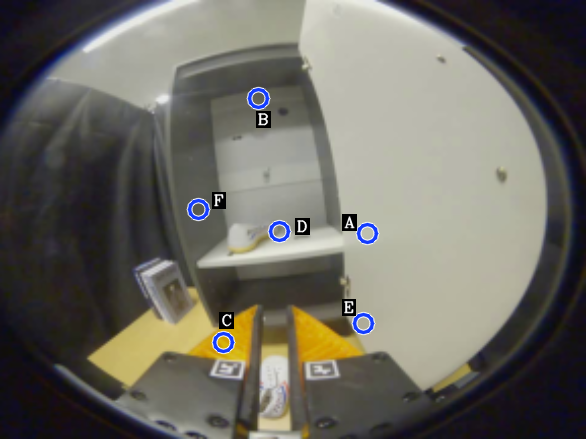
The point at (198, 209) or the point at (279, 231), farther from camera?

point at (279, 231)

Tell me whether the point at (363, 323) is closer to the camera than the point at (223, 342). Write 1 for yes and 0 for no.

0

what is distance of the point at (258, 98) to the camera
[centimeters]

59.0

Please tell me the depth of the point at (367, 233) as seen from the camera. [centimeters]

28.7

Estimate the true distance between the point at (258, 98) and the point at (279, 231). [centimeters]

55.2

